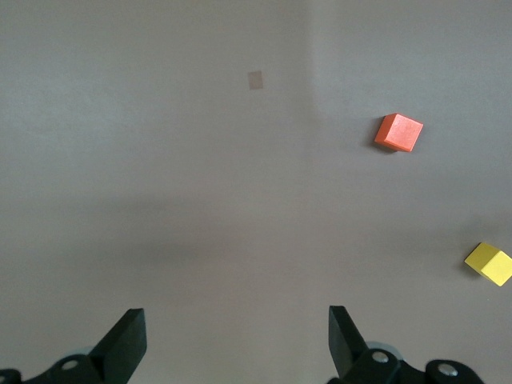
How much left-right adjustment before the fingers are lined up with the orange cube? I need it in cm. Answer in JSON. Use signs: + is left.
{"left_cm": -23.5}
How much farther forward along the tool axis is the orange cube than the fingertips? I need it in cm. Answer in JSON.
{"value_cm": 34.5}
